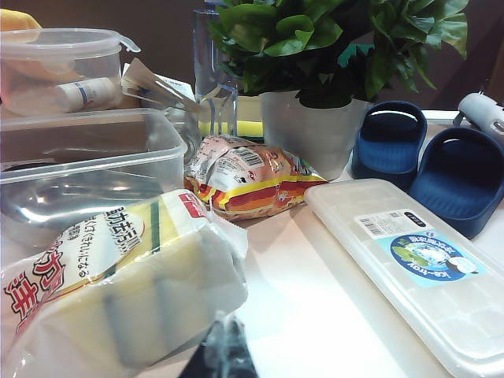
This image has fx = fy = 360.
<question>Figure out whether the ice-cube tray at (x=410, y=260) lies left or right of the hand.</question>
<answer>Right</answer>
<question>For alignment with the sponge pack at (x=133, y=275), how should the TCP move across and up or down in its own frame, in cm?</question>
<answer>Left: 6.3 cm / down: 4.7 cm</answer>
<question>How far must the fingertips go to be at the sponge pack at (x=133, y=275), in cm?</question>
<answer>Around 11.9 cm</answer>
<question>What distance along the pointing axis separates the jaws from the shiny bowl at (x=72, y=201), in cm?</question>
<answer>Around 20.1 cm</answer>
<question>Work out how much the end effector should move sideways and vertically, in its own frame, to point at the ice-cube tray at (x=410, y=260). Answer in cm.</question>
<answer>Right: 14.1 cm / down: 9.6 cm</answer>
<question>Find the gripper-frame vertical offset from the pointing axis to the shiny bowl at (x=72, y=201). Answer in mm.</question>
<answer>Down: 55 mm</answer>
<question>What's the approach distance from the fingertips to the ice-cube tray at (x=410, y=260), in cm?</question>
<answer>Around 17.0 cm</answer>
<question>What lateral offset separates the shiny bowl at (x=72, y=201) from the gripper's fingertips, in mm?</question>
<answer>Left: 151 mm</answer>
